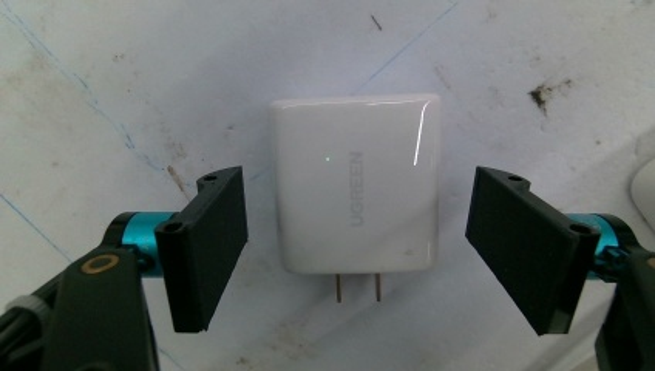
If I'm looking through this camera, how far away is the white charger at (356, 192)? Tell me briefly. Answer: Around 9.0 cm.
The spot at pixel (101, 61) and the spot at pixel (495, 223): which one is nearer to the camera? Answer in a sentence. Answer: That would be the spot at pixel (495, 223).
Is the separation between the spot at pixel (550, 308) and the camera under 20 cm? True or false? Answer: true
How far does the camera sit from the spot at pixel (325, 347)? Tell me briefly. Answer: Close to 13.0 cm.
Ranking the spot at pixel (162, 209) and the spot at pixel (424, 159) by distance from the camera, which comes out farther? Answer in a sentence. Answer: The spot at pixel (162, 209) is deeper.
